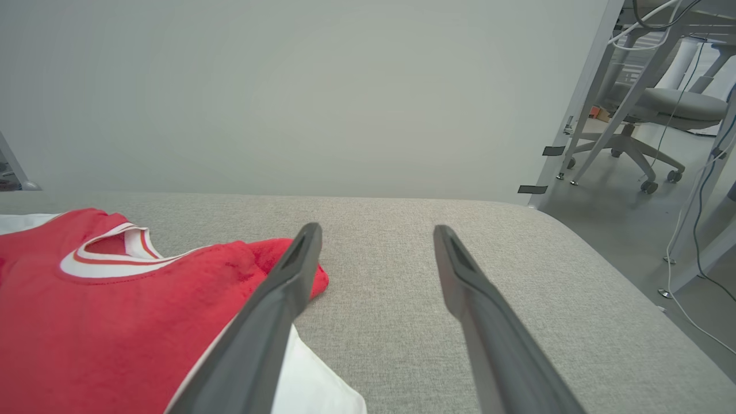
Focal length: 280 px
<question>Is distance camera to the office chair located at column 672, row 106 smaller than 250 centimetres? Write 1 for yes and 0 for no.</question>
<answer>1</answer>
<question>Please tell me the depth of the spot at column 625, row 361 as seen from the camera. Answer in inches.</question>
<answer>Around 8.2 inches</answer>
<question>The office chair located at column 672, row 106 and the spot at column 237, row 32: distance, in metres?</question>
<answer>Around 1.779 metres</answer>
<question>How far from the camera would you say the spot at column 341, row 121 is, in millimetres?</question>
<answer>Around 550 millimetres</answer>
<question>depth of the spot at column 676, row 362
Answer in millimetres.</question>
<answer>Around 208 millimetres</answer>
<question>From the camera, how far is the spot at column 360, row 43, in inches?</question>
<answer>Around 18.9 inches</answer>
